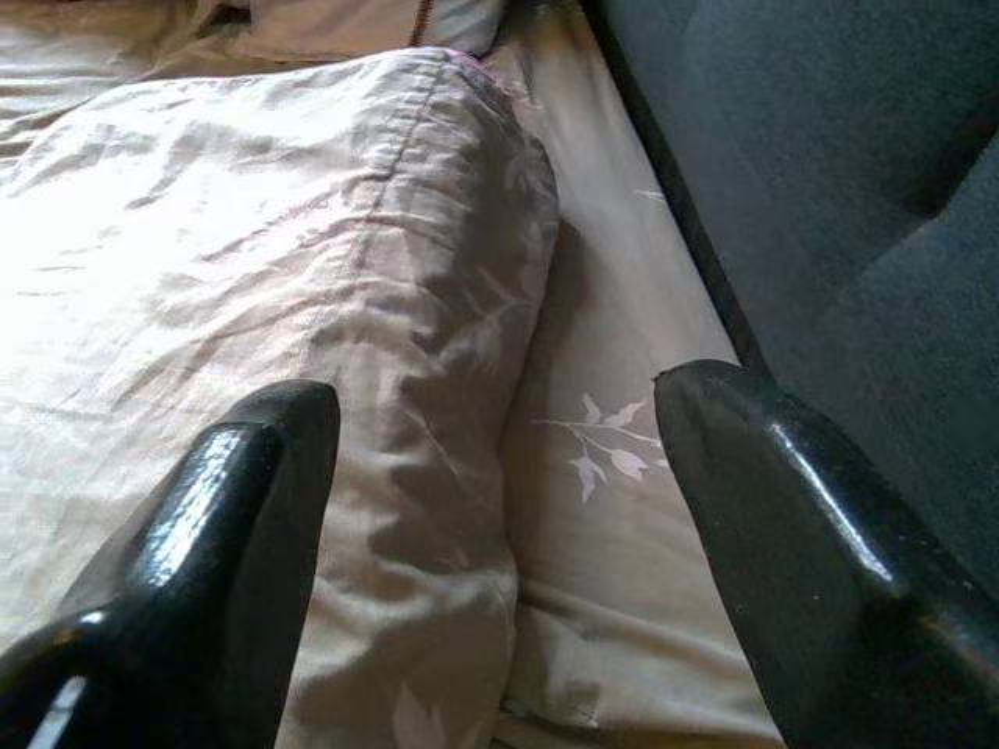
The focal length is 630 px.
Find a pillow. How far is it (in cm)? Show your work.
Location: (289, 30)
Opposite edges: (248, 30), (495, 30)
Size in pixels = 495 − 248 = 247 px
Actual size ≈ 27.9 cm
Distance = focal length × actual size / size in pixels = 630 × 27.9 / 247 = 71.2 cm
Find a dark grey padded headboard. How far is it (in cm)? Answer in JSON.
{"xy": [820, 133], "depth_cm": 30.2}
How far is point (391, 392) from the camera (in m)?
0.279
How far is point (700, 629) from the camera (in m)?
0.318
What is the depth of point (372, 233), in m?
0.329
